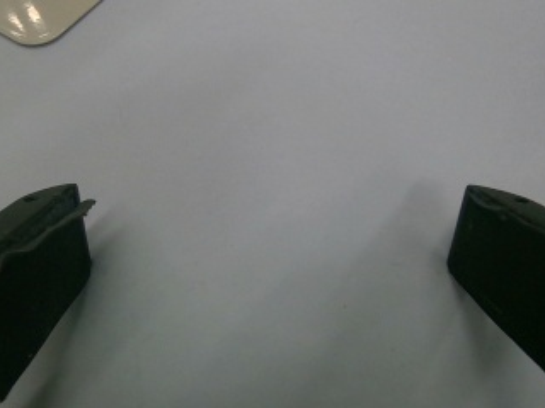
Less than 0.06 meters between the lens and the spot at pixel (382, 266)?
No
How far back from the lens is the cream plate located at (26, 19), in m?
0.120 meters
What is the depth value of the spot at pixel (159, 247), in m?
0.094 meters
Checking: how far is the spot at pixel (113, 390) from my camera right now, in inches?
3.2 inches
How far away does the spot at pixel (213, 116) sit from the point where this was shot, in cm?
11.2 centimeters
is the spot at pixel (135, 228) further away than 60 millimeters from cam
Yes
